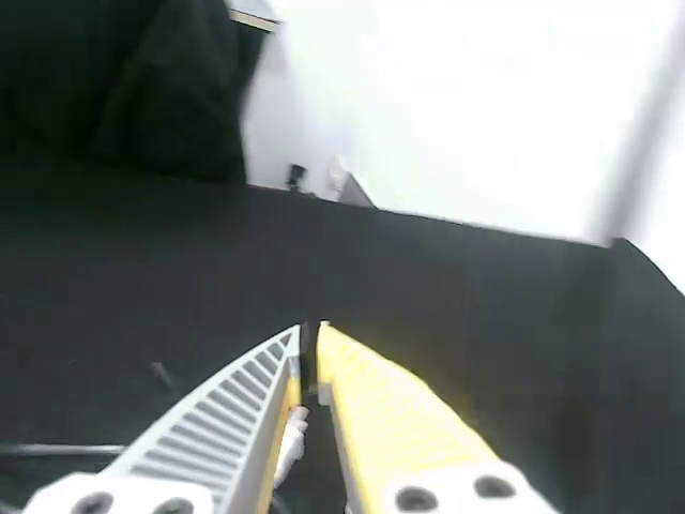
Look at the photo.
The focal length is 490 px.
[request] Which one is more distant from the lens: the spot at pixel (216, 493) or the spot at pixel (502, 347)?
[reply] the spot at pixel (502, 347)
[request] is the spot at pixel (46, 254) more distant from the lens than the spot at pixel (397, 287)
Yes or no?
[reply] no
[request] Compute the norm of the vector from the spot at pixel (46, 254) to the spot at pixel (490, 354). (in meters)
[reply] 0.340 m
[request] Is the spot at pixel (490, 354) or is the spot at pixel (320, 170) the farther one from the camera?
[reply] the spot at pixel (320, 170)
